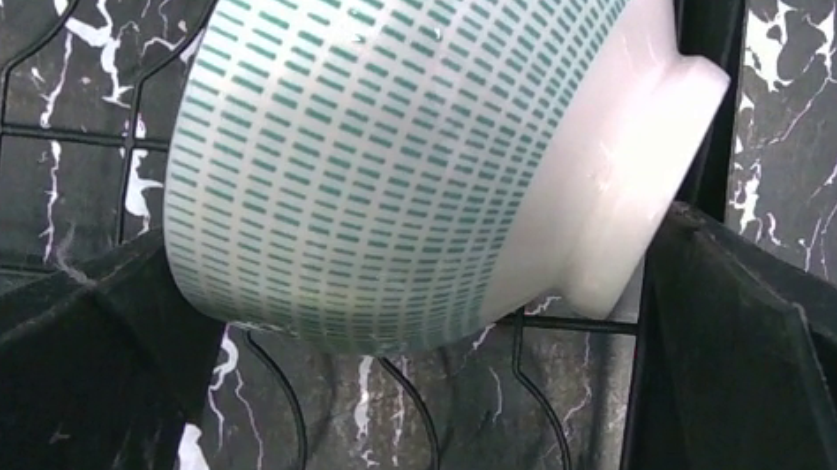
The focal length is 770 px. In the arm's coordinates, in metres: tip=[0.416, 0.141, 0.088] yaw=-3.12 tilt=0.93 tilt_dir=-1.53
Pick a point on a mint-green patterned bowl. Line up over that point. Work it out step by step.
Mint-green patterned bowl: at (447, 108)
Going straight down, the gripper lands at: (442, 216)
Gap right in the picture ~ 0.004 m
Gap up in the picture ~ 0.017 m
Picture right, in the arm's axes = (cos(yaw), sin(yaw)) = (cos(-3.12), sin(-3.12)) = (-1.000, -0.022)
Picture up, in the arm's axes = (-sin(yaw), cos(yaw)) = (0.022, -1.000)
Move = gap right * picture right + gap up * picture up = 0.004 * (-1.000, -0.022) + 0.017 * (0.022, -1.000) = (-0.004, -0.017) m
Goal = tip + move = (0.416, 0.141) + (-0.004, -0.017) = (0.412, 0.124) m
Length of the move = sqrt((-0.004)**2 + (-0.017)**2) = 0.017 m
Lined up before the move (within 0.02 m)? 0.017 < 0.02, so yes
